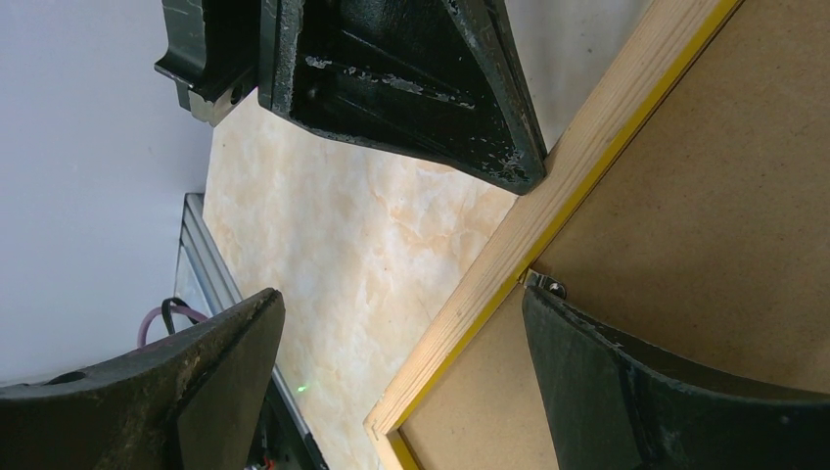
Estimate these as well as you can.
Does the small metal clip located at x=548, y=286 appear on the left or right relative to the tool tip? right
